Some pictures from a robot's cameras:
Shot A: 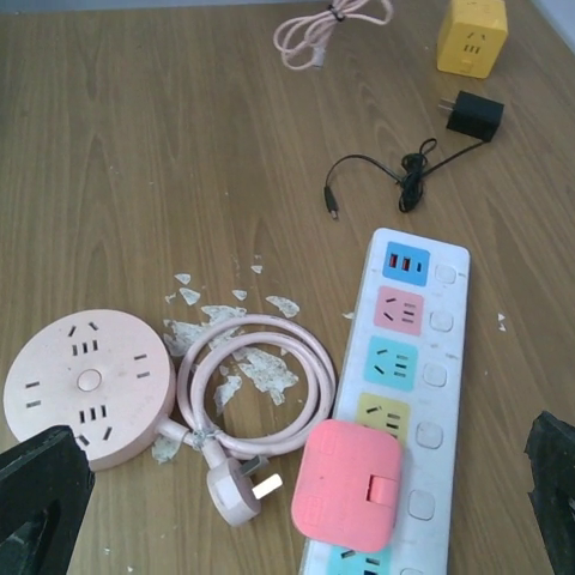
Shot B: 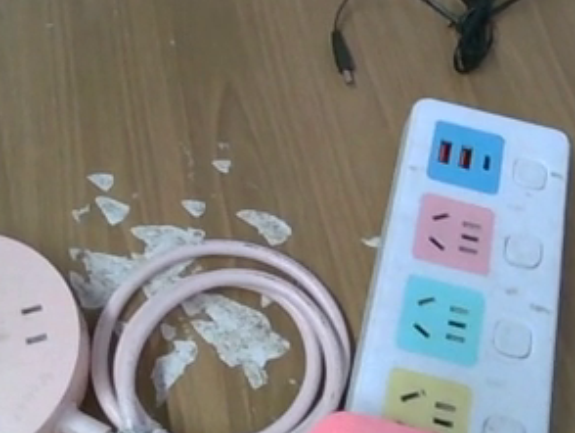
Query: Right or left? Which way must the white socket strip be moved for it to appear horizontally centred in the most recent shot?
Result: left
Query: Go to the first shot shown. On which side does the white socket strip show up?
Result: right
